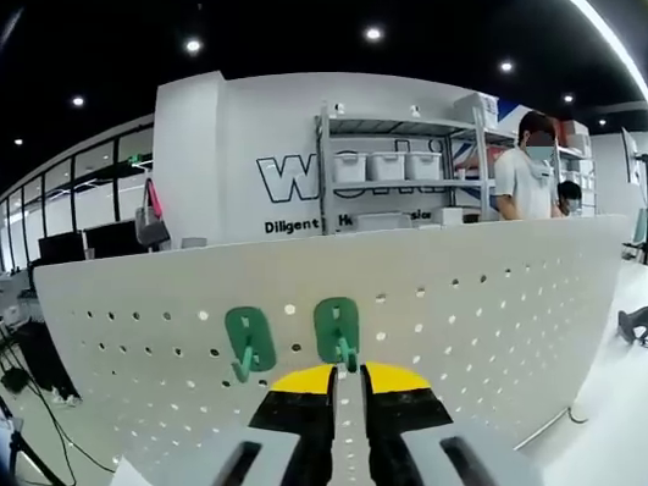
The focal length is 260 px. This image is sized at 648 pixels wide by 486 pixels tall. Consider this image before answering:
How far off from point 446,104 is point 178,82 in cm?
300.6

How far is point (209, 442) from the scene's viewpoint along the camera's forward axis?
1.88 inches

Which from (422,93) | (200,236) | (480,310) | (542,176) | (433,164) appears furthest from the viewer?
(422,93)

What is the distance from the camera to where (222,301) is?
0.13 m

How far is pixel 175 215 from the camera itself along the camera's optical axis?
214.3cm

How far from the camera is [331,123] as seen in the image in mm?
1952

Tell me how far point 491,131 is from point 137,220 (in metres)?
3.52

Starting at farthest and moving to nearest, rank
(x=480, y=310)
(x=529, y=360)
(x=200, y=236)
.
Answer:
1. (x=200, y=236)
2. (x=529, y=360)
3. (x=480, y=310)

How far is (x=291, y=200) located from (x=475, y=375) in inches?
96.36

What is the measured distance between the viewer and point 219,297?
13.3 centimetres

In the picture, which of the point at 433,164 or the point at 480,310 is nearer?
the point at 480,310

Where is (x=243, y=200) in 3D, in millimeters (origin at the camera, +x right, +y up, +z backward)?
(-803, 415, -2456)

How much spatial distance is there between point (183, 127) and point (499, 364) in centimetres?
268.1

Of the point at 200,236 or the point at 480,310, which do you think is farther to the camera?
the point at 200,236

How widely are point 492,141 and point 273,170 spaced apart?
7.918 ft

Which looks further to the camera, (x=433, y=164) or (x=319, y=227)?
(x=319, y=227)

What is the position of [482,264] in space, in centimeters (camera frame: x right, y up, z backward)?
(10.6, -1.4, -14.9)

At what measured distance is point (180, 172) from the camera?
2.09 m

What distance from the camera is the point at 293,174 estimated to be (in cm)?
247.4

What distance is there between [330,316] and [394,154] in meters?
2.05

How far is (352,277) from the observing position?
140mm

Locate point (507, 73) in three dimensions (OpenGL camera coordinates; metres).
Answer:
(2.272, 2.180, -2.121)

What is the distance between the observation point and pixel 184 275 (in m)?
0.13
